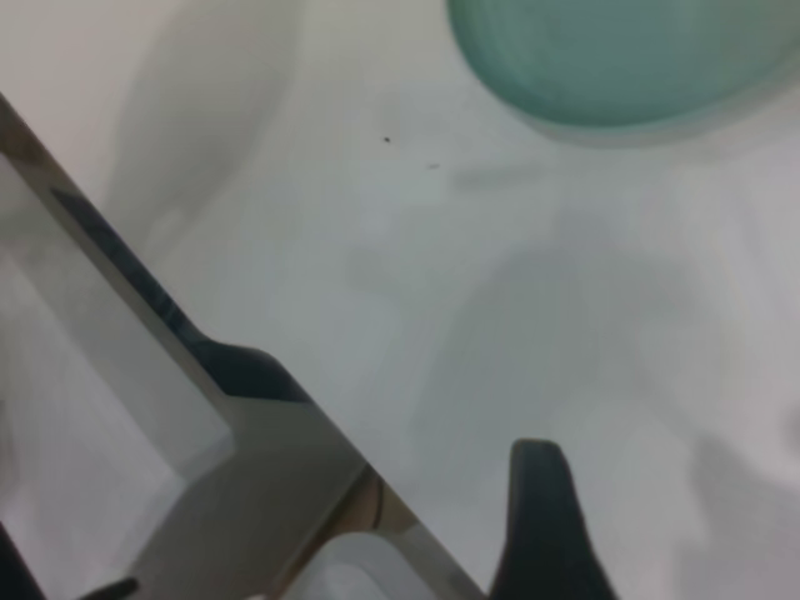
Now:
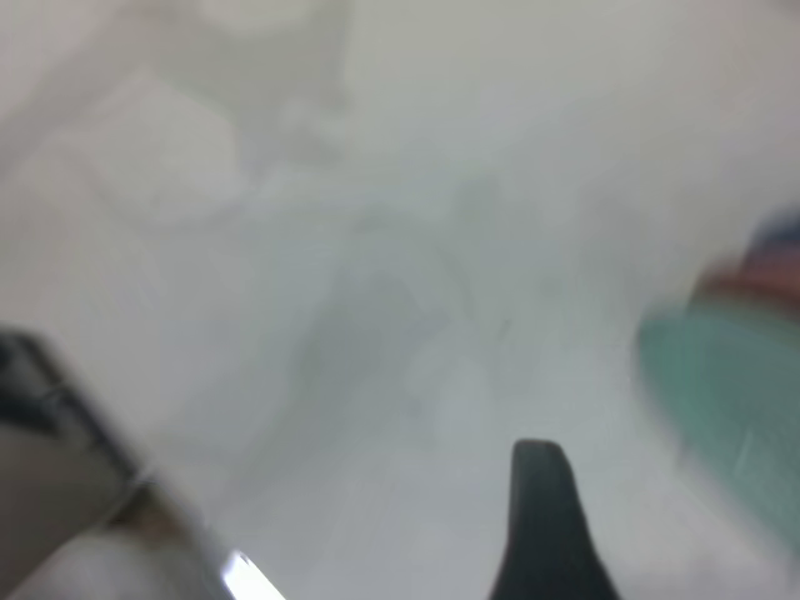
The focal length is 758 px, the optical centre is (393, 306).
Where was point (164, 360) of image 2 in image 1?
[431, 380]
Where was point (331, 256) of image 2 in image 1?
[668, 195]
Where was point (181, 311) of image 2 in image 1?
[443, 307]
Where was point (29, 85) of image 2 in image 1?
[191, 19]
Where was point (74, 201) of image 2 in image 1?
[273, 168]
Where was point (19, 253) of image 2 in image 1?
[219, 247]
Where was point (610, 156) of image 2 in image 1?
out of view
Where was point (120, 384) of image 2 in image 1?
[377, 417]
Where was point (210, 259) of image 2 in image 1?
[471, 224]
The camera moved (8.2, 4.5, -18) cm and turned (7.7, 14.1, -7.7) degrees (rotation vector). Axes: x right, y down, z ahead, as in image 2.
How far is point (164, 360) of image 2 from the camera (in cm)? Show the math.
Same point in image 1: (431, 380)
Lens distortion: small
With the camera's turn undone = (431, 380) rotated by (-7.7, -14.1, 7.7) degrees = (224, 479)
Parallax in y = 479 - 360 = 119 px
Pixels from centre = 479 - 306 = 173 px
Depth = (focal length * move down - pixels from centre * move ahead) / parallax = (758 * 4.5 - 173 * (-18)) / 119 = (3411 - (-3114)) / 119 = 6525 / 119 = 54.8 cm
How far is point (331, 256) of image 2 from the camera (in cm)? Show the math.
Same point in image 1: (668, 195)
Lens distortion: small
With the camera's turn undone = (668, 195) rotated by (-7.7, -14.1, 7.7) degrees = (474, 324)
Parallax in x = 474 - 331 = 143 px
Pixels from centre = 474 - 393 = 81 px
Depth = (focal length * move right - pixels from centre * move ahead) / parallax = (758 * 8.2 - 81 * (-18)) / 143 = (6215.6 - (-1458)) / 143 = 7673.6 / 143 = 53.7 cm
